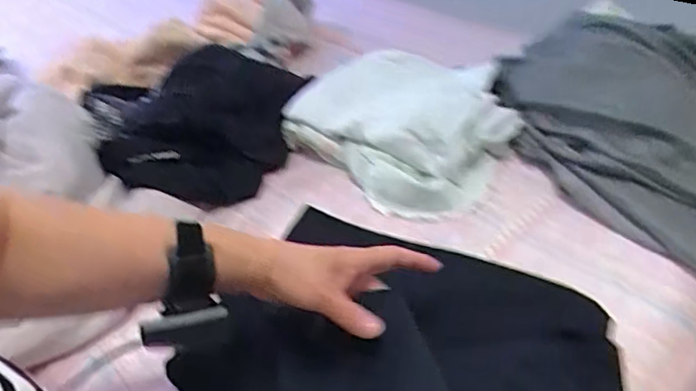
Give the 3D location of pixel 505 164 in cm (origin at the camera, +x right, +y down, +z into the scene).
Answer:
(20.7, -4.1, 71.9)

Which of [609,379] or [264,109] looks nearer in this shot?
[609,379]

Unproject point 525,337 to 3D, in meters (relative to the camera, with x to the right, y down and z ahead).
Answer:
(0.167, 0.133, 0.512)

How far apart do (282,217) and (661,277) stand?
1.440 feet

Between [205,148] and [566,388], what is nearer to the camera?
[566,388]

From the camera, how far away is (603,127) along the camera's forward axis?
2.197 feet

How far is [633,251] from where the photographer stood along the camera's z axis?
2.038 feet

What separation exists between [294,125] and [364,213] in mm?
165

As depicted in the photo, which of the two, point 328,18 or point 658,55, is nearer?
point 658,55

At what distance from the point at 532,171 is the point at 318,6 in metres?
0.542

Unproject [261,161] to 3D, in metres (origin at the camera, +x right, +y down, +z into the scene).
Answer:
(-0.116, -0.046, 0.734)

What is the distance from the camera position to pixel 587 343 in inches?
19.89

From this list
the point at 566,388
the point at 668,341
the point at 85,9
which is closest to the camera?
the point at 566,388

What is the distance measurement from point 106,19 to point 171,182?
58.7 centimetres

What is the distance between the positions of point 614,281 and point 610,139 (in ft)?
0.605

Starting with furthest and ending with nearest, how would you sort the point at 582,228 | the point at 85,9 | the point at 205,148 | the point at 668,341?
the point at 85,9, the point at 205,148, the point at 582,228, the point at 668,341

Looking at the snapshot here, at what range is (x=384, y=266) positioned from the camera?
1.590 feet

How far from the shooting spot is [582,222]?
2.151 ft

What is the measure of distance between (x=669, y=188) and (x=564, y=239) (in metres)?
0.138

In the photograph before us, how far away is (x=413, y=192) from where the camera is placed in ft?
2.169

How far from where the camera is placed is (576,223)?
656mm

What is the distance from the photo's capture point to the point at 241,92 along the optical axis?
0.750 meters

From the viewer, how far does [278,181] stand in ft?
2.404
